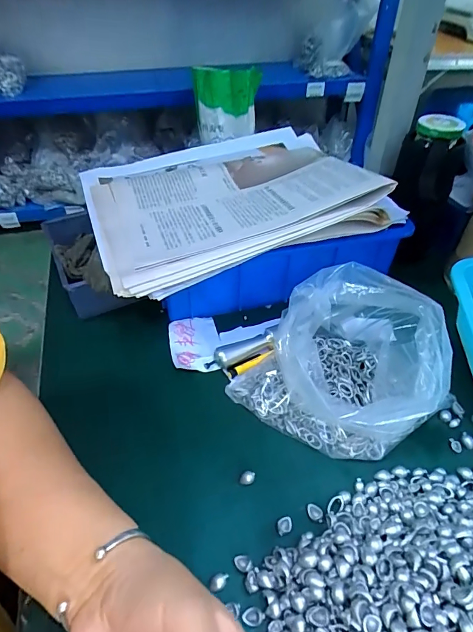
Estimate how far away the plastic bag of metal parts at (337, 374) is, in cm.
35.2
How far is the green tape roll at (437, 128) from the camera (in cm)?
43.1
